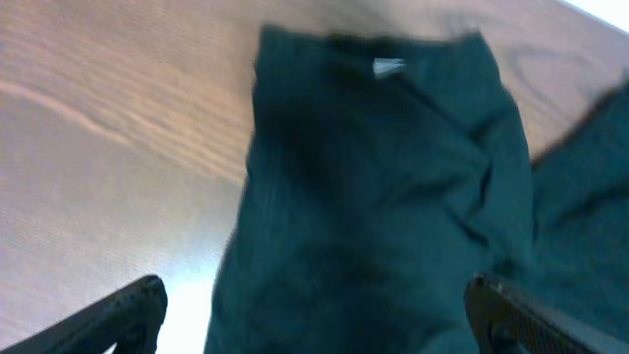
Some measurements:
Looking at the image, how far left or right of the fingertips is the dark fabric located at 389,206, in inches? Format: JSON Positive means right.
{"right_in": 2.7}

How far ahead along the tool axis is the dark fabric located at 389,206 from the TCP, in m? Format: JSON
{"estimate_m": 0.192}

